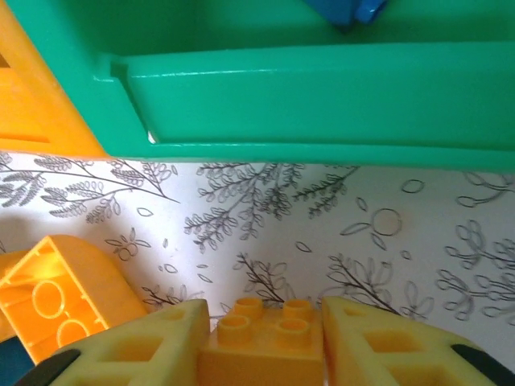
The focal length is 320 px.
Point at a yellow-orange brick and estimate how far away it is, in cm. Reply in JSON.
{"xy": [261, 342], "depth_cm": 7.9}
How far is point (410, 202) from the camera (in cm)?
9.8
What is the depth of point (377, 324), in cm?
7.2
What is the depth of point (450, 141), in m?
0.066
